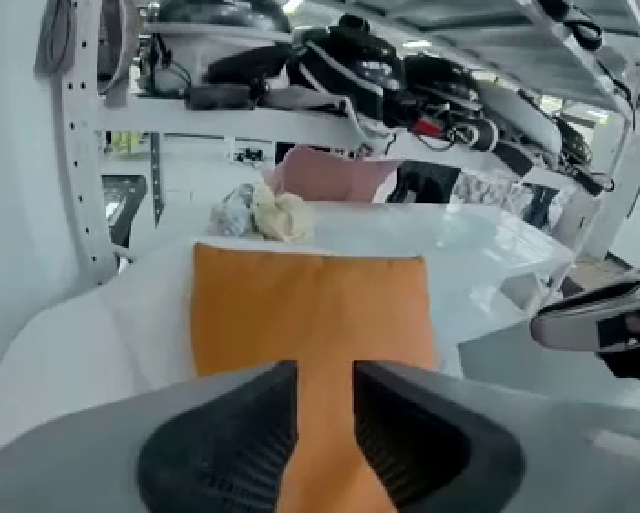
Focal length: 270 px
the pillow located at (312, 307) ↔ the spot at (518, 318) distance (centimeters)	149.4
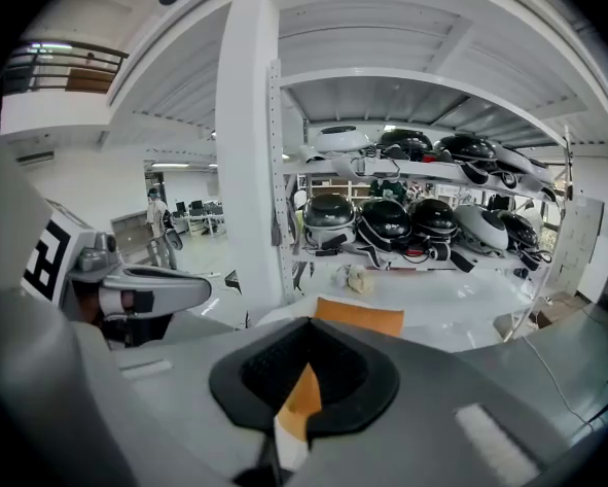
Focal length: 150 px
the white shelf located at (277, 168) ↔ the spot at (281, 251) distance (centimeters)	40.0
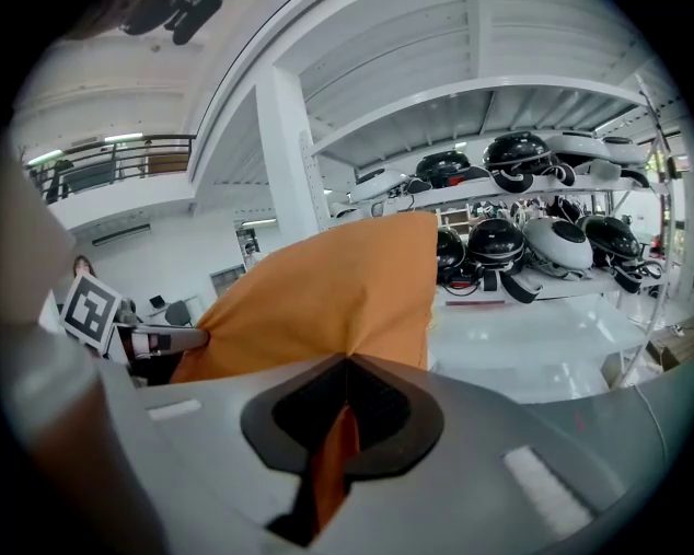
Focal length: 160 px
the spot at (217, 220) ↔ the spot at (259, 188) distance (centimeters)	137.4
